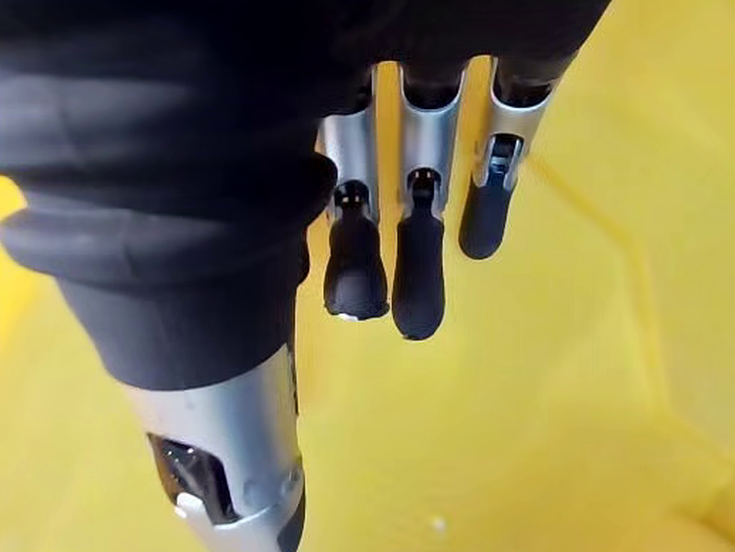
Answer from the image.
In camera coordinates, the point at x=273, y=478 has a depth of 63 millimeters.
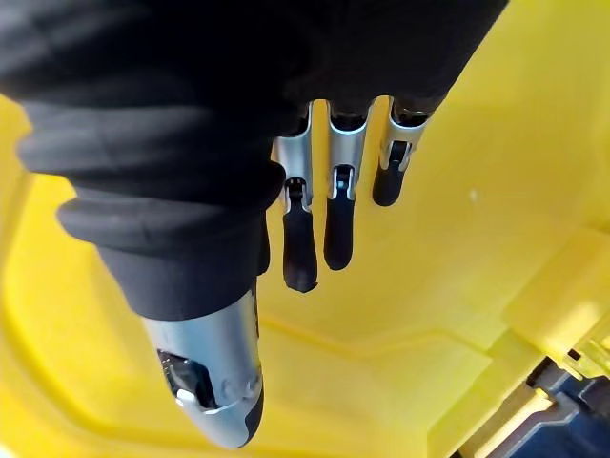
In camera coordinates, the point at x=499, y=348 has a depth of 200 millimeters.
